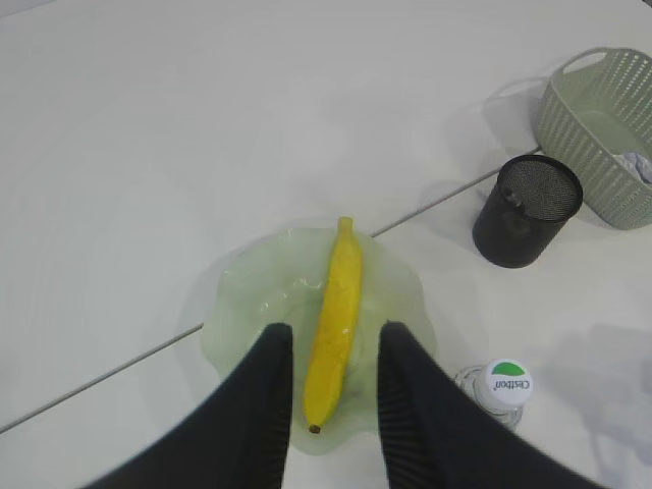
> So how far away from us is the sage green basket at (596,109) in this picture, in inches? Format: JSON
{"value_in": 27.0}
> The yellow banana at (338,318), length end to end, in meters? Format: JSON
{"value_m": 0.187}
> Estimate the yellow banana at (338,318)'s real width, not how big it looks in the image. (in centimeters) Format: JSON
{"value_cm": 3.7}
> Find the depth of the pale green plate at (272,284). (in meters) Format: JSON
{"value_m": 0.534}
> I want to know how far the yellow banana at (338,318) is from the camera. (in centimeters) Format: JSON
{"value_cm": 49.8}
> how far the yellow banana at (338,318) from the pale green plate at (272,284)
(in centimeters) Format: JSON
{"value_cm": 8.4}
